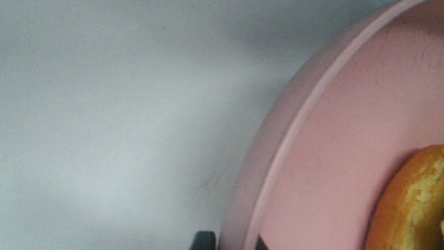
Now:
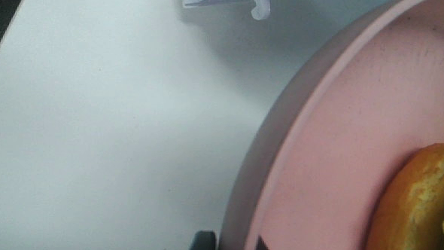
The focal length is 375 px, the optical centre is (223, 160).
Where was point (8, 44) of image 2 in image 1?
out of view
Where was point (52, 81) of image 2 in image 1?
out of view
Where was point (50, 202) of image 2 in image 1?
out of view
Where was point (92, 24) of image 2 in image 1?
out of view
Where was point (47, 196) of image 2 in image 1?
out of view
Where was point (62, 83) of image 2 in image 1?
out of view
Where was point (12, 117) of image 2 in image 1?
out of view
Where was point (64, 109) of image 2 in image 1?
out of view
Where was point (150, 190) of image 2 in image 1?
out of view
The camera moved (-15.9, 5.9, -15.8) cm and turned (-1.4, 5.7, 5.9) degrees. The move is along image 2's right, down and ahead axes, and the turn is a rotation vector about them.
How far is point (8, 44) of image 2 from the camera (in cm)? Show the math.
Same point in image 1: out of view, so can't triangulate
Depth by eye ≈ 21.8 cm
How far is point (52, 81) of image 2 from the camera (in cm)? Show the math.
Same point in image 1: out of view, so can't triangulate
Depth by eye ≈ 23.1 cm
